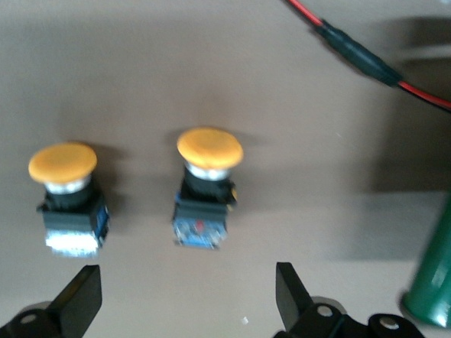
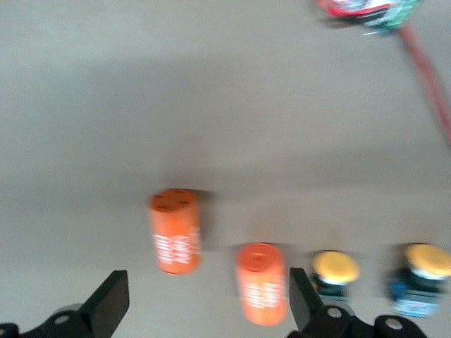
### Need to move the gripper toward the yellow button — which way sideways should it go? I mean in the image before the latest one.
left

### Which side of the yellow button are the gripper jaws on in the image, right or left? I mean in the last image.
left

